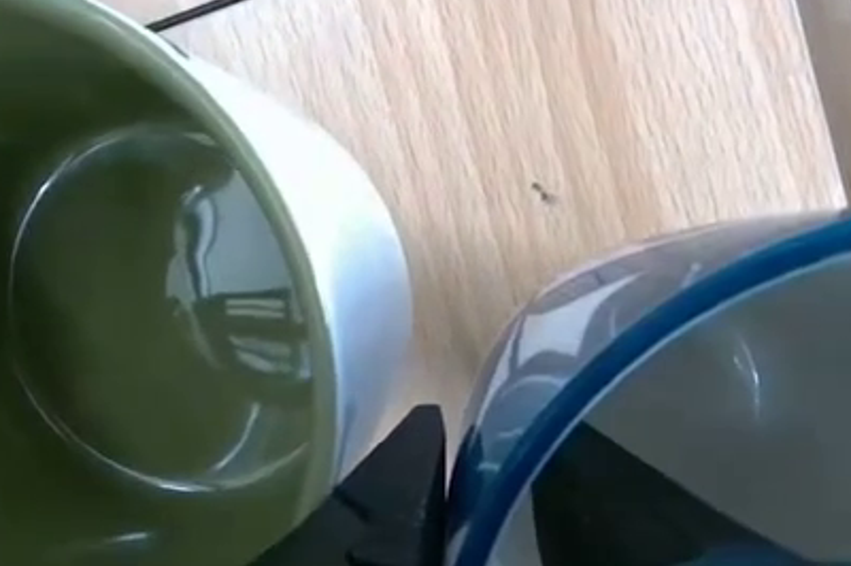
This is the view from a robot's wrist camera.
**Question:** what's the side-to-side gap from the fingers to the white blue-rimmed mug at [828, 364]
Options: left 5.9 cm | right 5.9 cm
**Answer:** right 5.9 cm

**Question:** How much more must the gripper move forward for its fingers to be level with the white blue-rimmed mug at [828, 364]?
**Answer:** 1.2 cm.

